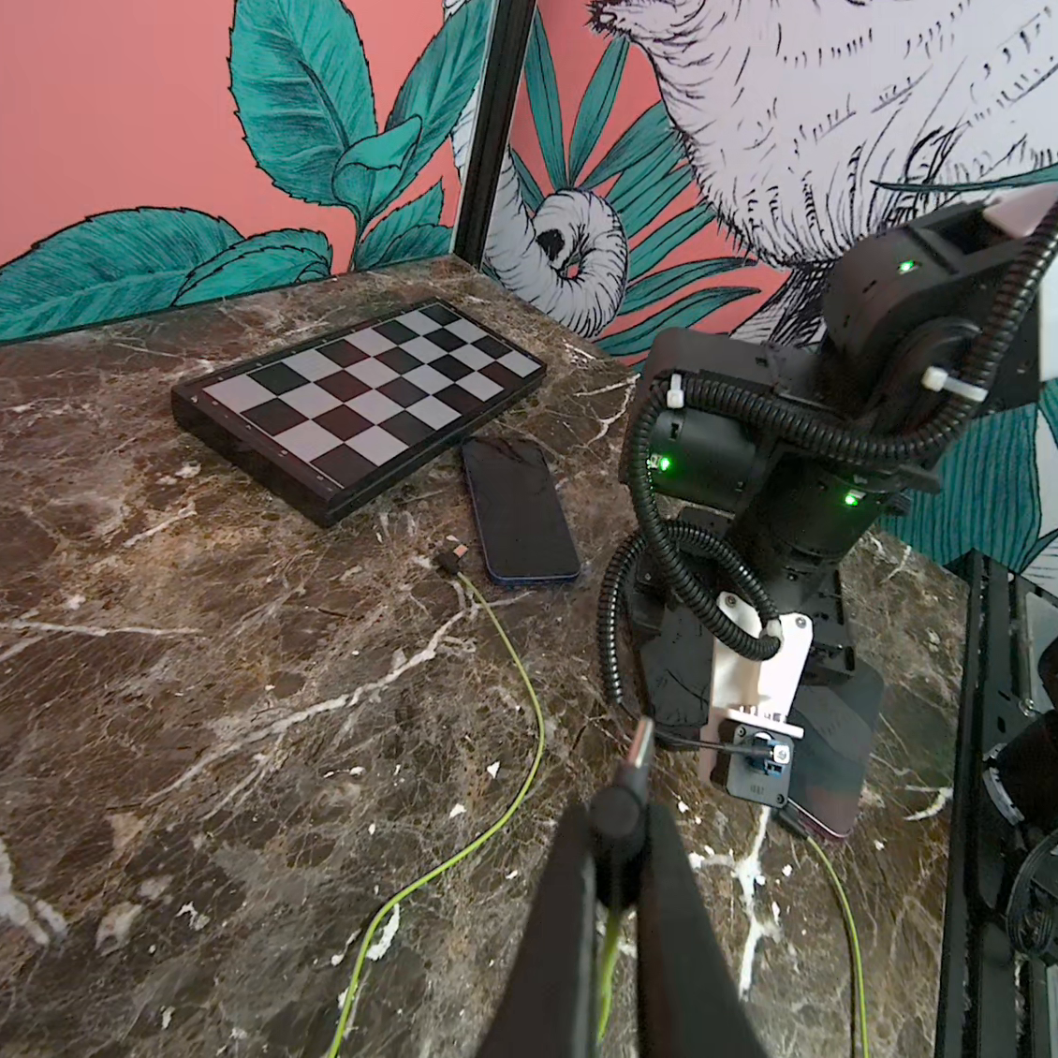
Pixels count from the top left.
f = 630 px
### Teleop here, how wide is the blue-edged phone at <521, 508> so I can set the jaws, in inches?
2.9 inches.

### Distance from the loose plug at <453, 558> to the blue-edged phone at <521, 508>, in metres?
0.078 metres.

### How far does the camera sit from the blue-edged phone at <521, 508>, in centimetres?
49.8 centimetres.

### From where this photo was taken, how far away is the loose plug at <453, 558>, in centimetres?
43.7 centimetres.

